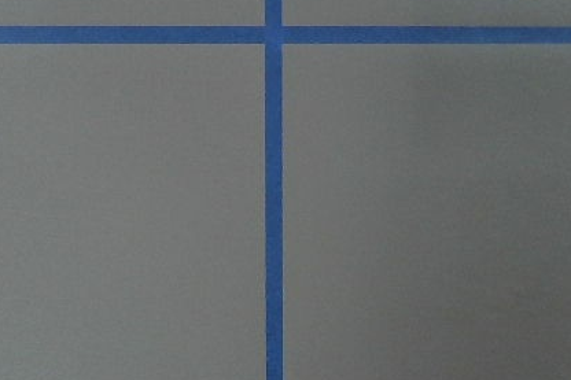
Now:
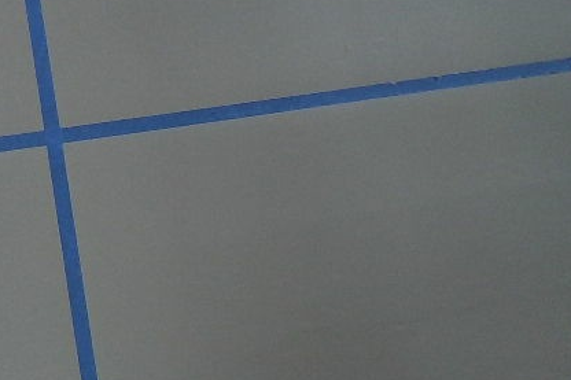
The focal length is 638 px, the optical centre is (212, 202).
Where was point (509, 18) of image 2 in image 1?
out of view
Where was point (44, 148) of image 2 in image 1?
[262, 46]
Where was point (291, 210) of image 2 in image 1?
[526, 158]
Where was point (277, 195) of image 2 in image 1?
[513, 138]
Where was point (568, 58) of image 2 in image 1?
out of view
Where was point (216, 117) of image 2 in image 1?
[458, 38]
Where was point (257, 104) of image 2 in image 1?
[507, 31]
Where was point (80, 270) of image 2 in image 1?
[281, 187]
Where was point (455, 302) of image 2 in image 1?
out of view
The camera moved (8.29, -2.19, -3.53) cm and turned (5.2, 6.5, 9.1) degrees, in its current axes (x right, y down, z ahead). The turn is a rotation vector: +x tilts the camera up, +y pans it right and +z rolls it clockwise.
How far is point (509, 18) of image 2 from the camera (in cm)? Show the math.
In image 1: out of view, so can't triangulate
Depth ≈ 46.1 cm
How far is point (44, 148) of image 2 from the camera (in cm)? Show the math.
In image 1: (262, 46)
Lens distortion: small
Corrected for the turn = (262, 46) rotated by (-5.2, -6.5, -9.1) degrees = (169, 106)
Shift in x = 169 − 44 = 125 px
Pixels from centre = 169 − 212 = -43 px
Depth = (focal length × move right − pixels from centre × move ahead) / shift = (638 × 8.29 − (-43) × (-3.53)) / 125 = (5289.02 − 151.79) / 125 = 5137.23 / 125 = 41.1 cm
